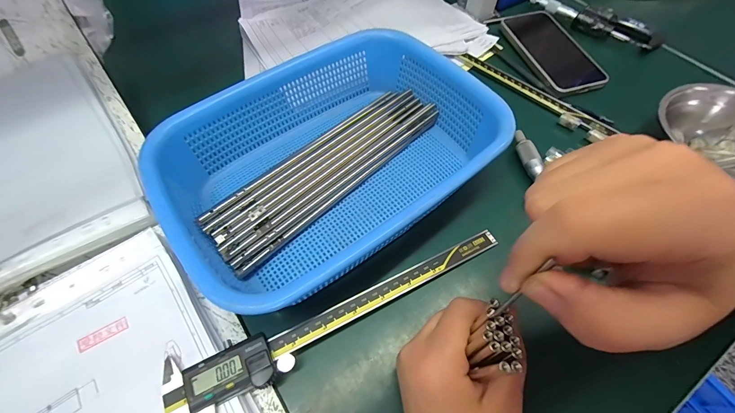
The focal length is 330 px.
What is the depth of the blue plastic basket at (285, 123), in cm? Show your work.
Edges: (174, 253), (487, 86)
Physical span ≈ 34.7 cm
Apparent span = √((487 - 174)² + (253 - 86)²) = 355 px
Depth = focal length · physical span / apparent span = 330 · 34.7 / 355 = 32.3 cm
